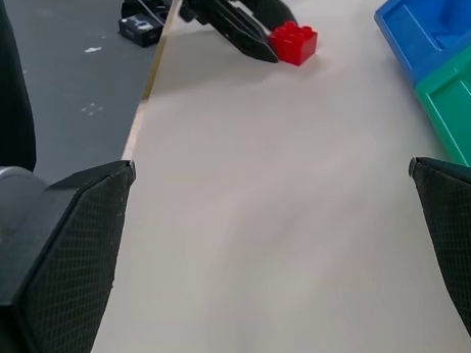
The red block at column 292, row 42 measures 4.0 cm across.
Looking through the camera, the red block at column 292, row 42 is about 31.9 cm away.
